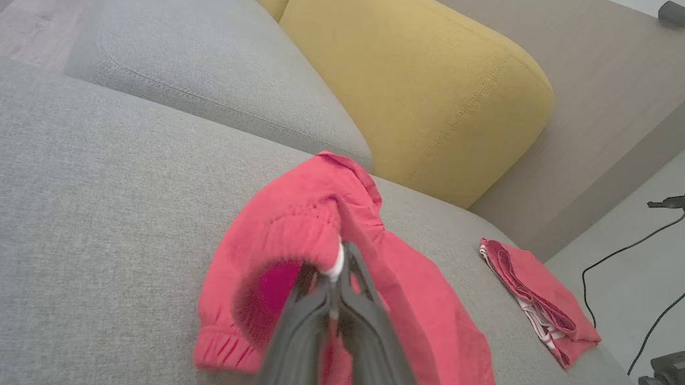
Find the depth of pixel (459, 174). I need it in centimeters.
79.3

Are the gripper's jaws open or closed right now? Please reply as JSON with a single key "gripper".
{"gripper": "closed"}

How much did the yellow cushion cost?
I can't tell its price from the photo.

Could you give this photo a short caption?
Gripper handling red fabric on a grey sofa

